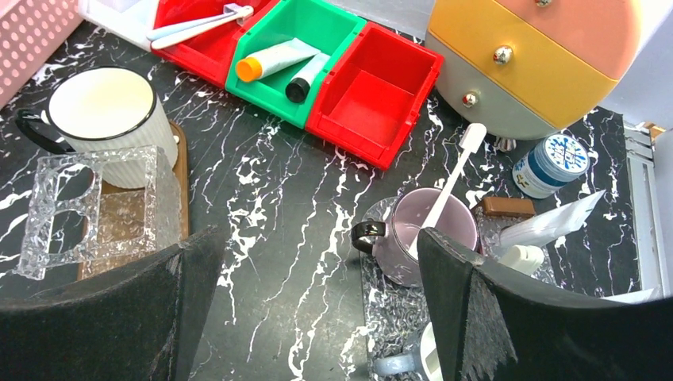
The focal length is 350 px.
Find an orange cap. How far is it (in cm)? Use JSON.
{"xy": [248, 67], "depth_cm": 42.1}
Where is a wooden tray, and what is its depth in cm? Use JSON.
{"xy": [120, 225], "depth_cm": 35.0}
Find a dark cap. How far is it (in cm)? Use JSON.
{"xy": [298, 89], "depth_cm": 42.3}
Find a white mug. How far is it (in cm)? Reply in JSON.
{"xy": [104, 111], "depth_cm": 30.3}
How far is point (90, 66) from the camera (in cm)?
47.2
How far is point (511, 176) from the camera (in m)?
0.497
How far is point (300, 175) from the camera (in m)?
0.443
